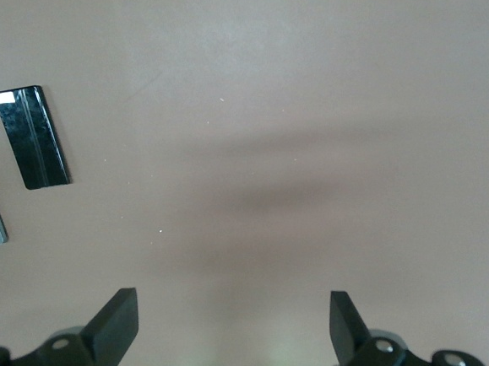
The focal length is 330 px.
<question>Tell me the distance between the camera and the phone at (23,108).
(A) 83.2 centimetres (B) 50.0 centimetres</question>
<answer>B</answer>
<question>How long is the phone at (23,108)?
(A) 15.7 centimetres (B) 31.5 centimetres</question>
<answer>A</answer>
